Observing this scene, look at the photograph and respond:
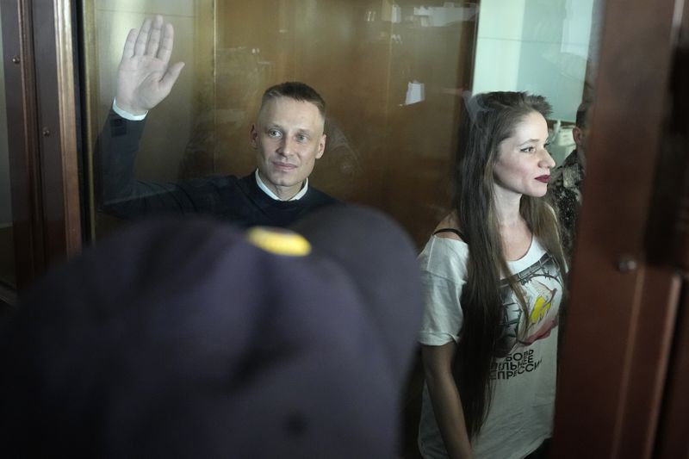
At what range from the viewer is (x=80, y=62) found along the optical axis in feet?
3.86

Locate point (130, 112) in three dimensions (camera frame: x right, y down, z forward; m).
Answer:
(-0.37, -0.20, 1.16)

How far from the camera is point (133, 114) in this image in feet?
3.82

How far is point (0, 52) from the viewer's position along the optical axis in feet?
4.44

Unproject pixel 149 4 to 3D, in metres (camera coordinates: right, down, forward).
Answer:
(-0.33, -0.38, 1.14)

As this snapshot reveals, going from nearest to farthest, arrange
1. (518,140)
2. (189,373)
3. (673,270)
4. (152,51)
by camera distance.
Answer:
(189,373), (673,270), (518,140), (152,51)

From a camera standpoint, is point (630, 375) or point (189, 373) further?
point (630, 375)

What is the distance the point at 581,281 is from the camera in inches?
24.3

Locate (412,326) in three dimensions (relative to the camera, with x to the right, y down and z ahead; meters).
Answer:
(0.05, 0.07, 0.47)

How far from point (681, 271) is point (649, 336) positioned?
65 millimetres

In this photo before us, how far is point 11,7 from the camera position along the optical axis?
3.96 feet

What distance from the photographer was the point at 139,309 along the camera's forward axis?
0.34 m

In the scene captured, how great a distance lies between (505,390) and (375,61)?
47cm

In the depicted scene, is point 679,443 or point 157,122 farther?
point 157,122

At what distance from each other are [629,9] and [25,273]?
1.19 metres

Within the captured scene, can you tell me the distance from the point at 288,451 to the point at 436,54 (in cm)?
63

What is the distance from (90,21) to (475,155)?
29.3 inches

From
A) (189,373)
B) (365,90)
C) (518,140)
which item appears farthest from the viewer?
(365,90)

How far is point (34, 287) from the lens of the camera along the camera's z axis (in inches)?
14.2

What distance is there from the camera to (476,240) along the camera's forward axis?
771 millimetres

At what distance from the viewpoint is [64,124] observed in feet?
3.86

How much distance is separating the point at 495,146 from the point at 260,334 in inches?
19.6

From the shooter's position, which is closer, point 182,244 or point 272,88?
point 182,244
